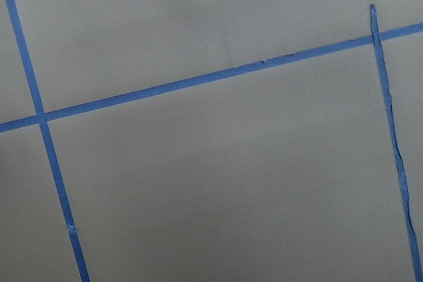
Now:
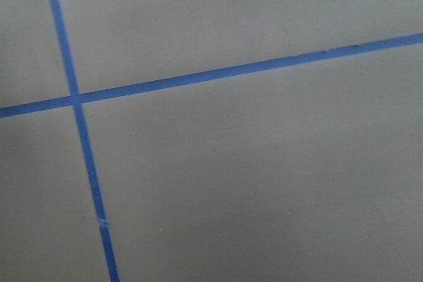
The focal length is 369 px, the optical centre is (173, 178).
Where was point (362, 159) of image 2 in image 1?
[306, 157]
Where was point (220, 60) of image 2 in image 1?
[169, 75]
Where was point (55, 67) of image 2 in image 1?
[22, 90]
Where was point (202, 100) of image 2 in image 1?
[156, 112]
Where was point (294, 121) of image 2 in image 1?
[241, 126]
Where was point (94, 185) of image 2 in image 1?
[63, 194]
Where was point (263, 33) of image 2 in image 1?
[206, 49]
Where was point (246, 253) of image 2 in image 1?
[206, 249]
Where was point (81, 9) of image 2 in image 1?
[42, 37]
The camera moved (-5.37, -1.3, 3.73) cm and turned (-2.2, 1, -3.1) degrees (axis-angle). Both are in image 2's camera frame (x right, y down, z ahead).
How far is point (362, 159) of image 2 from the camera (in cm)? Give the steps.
Match in image 1: (306, 157)
Lens distortion: small
With the camera's turn undone = (306, 157) rotated by (2.2, -1, 3.1) degrees = (300, 150)
Shift in x = 300 - 362 = -62 px
Pixels from centre = 300 - 173 = 127 px
Depth = (focal length * move right - pixels from centre * move ahead) / shift = (369 * (-5.37) - 127 * 3.73) / (-62) = (-1981.53 - 473.71) / (-62) = -2455.24 / (-62) = 39.6 cm
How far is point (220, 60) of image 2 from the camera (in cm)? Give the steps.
Match in image 1: (169, 75)
Lens distortion: small
With the camera's turn undone = (169, 75) rotated by (2.2, -1, 3.1) degrees = (169, 59)
Shift in x = 169 - 220 = -51 px
Pixels from centre = 169 - 173 = -4 px
Depth = (focal length * move right - pixels from centre * move ahead) / shift = (369 * (-5.37) - (-4) * 3.73) / (-51) = (-1981.53 - (-14.92)) / (-51) = -1966.61 / (-51) = 38.6 cm
